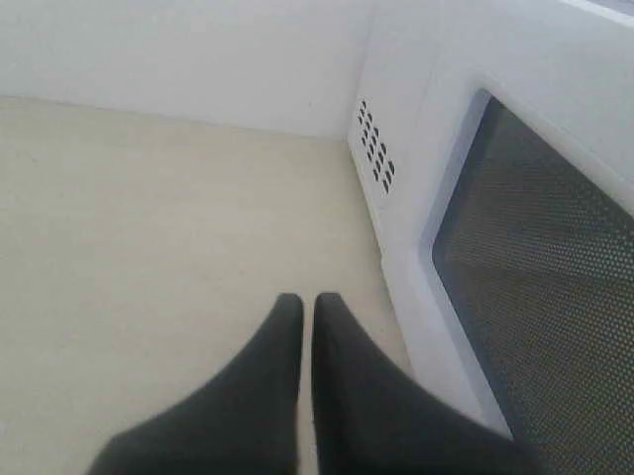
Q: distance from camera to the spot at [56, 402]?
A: 27.9 centimeters.
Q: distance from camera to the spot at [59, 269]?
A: 36.6 centimeters.
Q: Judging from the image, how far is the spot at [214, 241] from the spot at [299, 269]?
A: 7.9 centimeters.
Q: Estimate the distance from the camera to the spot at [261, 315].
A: 36.1 centimeters.
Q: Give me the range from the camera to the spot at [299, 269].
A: 41.2 centimeters.
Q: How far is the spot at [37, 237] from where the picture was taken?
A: 39.2 centimeters.
